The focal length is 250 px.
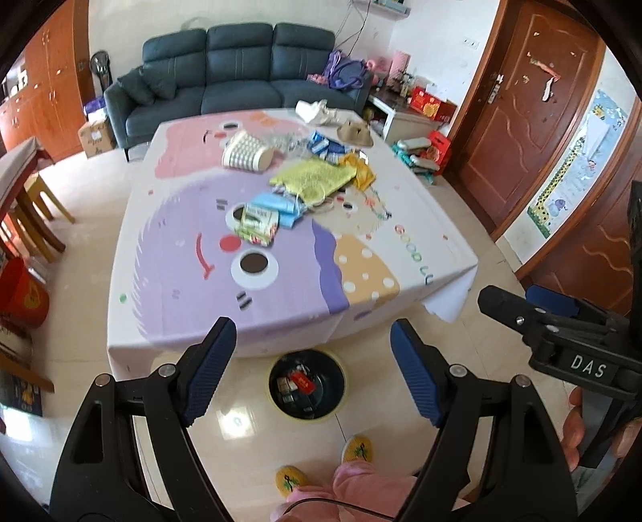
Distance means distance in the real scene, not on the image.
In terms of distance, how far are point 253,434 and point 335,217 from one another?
80.7 centimetres

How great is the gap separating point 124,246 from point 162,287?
126 mm

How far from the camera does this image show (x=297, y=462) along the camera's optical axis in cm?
65.6

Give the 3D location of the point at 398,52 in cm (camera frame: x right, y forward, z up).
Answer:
(91.2, 193.2, 220.5)

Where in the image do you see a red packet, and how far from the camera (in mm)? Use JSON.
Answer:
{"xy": [304, 382], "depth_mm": 800}

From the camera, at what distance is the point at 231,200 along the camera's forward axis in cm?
42.8

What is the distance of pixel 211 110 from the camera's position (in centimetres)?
144.4

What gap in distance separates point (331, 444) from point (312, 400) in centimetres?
19.8

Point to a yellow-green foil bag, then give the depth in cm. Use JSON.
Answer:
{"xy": [311, 179], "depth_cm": 45.3}

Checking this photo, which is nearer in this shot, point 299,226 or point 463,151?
point 299,226

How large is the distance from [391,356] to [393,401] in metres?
0.198

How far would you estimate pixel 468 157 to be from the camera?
6.131ft

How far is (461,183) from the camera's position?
6.465ft

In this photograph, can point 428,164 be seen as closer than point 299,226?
No

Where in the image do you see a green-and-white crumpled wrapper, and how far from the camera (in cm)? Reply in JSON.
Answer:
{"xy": [257, 223], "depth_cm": 39.3}

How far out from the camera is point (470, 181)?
1912 mm

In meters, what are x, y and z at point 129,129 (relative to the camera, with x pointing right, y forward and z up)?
(-1.366, 1.252, 0.902)

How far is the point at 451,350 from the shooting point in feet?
3.274

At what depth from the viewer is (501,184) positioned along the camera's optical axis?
5.285 ft

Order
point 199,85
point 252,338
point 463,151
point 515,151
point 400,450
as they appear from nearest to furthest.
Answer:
point 252,338, point 400,450, point 515,151, point 199,85, point 463,151
